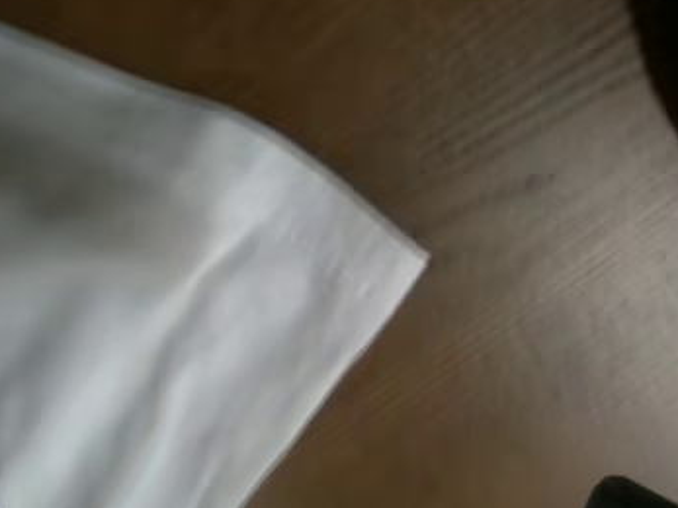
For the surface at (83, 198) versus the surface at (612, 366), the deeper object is the surface at (612, 366).
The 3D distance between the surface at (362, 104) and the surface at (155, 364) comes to 8.9 centimeters.
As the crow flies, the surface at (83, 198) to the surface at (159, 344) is 4.4 centimeters.
